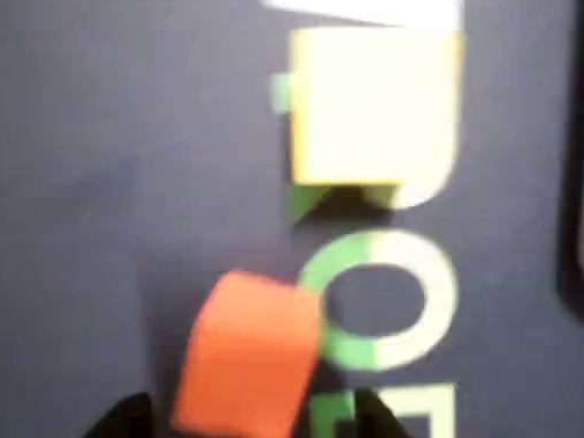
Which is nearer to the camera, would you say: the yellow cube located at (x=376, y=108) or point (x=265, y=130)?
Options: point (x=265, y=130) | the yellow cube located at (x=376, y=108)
the yellow cube located at (x=376, y=108)
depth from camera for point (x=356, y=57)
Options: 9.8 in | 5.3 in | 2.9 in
2.9 in
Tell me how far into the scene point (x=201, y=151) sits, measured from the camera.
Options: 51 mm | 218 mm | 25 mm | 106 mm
106 mm
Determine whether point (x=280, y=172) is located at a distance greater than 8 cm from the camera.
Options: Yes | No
Yes
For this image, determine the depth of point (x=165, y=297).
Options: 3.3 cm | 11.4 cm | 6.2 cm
11.4 cm
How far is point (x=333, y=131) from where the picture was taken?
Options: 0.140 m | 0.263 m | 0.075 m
0.075 m
